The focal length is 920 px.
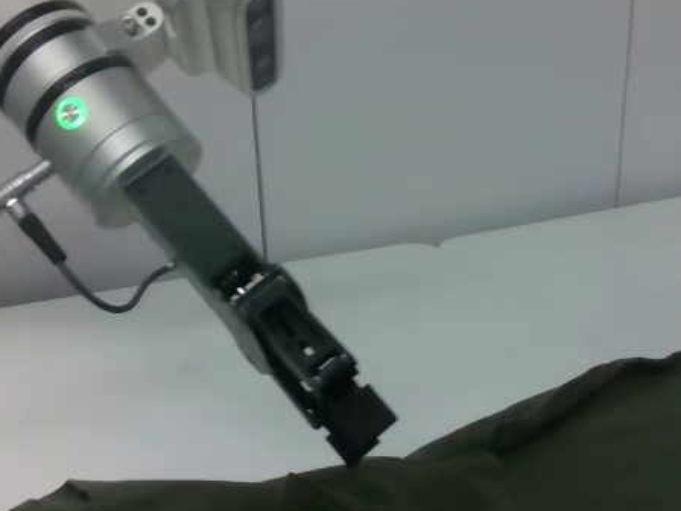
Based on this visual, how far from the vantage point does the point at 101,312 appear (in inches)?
29.48

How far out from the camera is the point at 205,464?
0.518 metres

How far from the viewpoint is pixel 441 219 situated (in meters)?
0.920

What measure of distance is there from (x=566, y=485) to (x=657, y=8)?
2.011ft

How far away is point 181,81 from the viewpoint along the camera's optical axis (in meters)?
0.794

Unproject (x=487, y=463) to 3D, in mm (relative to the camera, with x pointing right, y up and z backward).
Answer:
(77, -109, -477)

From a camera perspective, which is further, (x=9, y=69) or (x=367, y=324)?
(x=367, y=324)

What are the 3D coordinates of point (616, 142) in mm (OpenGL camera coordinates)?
(287, 118, -960)

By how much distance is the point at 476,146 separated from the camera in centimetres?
90.7

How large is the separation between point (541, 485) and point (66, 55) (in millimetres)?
311

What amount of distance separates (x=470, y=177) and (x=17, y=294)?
43.6 centimetres

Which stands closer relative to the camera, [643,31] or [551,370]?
[551,370]

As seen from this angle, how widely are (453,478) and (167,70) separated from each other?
1.527 feet

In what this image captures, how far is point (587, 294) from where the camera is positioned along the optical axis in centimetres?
73.0

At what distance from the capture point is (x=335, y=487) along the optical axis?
463 mm

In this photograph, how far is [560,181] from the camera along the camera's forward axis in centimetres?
95.3

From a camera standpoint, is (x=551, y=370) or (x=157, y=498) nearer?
(x=157, y=498)

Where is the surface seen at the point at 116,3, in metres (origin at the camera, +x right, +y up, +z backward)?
(-0.179, 0.202, -0.758)

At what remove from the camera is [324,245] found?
34.87 inches

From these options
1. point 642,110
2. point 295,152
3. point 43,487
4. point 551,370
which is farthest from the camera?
point 642,110

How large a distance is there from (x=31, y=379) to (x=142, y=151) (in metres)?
0.287

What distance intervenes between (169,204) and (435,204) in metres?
0.531

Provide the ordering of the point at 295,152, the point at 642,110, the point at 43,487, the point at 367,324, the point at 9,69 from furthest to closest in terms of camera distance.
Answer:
the point at 642,110 → the point at 295,152 → the point at 367,324 → the point at 43,487 → the point at 9,69
